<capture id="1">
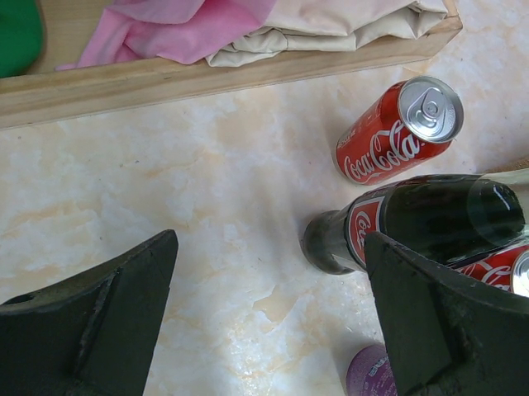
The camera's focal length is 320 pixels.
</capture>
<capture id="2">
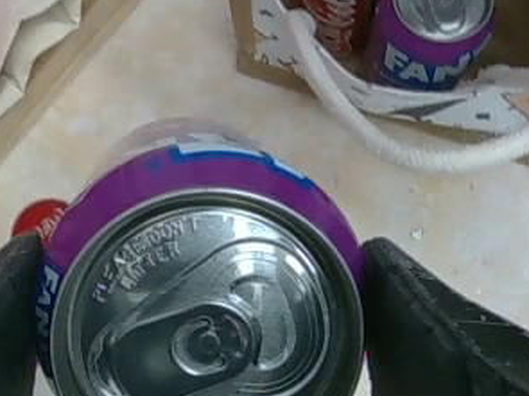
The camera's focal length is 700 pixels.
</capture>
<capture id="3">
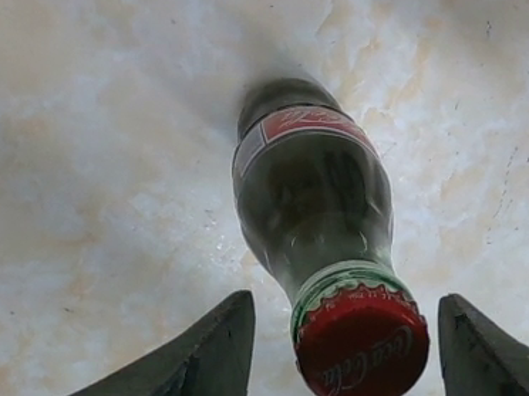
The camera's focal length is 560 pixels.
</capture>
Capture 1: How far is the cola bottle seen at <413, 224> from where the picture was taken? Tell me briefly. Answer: Approximately 159 millimeters.
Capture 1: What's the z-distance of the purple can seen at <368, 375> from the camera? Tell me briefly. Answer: Somewhere near 260 millimeters.
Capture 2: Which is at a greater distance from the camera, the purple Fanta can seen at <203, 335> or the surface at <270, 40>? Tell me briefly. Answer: My answer is the surface at <270, 40>.
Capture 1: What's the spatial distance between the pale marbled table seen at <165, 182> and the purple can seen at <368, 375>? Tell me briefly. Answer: Around 243 millimeters.
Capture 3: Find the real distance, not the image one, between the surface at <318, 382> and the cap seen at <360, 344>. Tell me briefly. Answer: About 12 millimeters apart.
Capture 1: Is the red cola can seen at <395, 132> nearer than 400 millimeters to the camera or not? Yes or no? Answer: yes
